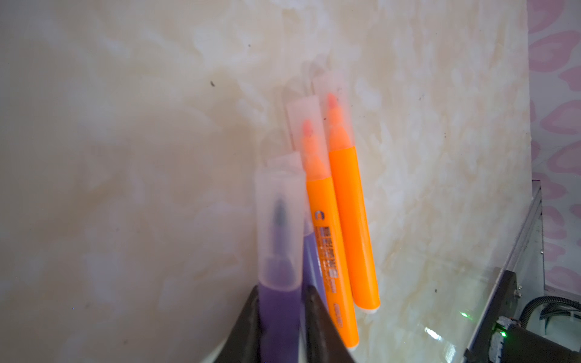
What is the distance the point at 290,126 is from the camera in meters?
0.100

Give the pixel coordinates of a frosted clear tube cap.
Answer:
[280,226]

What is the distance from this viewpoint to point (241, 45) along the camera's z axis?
8.6cm

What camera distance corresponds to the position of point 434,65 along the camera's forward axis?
16.8cm

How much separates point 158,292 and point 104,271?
1.9 centimetres

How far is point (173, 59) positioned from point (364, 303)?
0.151 meters

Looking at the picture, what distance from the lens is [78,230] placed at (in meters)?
0.064

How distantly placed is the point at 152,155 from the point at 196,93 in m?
0.027

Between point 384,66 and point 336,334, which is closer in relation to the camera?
point 336,334

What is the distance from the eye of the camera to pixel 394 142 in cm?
14.6

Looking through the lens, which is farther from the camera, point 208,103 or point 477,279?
point 477,279

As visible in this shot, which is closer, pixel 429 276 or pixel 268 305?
pixel 268 305

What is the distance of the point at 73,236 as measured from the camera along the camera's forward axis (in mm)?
64

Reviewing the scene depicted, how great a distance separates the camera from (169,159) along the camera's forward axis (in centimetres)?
7.6

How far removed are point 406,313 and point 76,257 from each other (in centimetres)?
21.8

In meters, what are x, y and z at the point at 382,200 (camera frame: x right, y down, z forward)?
(0.071, 0.013, 0.144)

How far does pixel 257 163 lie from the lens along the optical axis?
93 mm

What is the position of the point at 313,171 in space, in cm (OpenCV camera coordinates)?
(1.5, -0.4, 9.8)
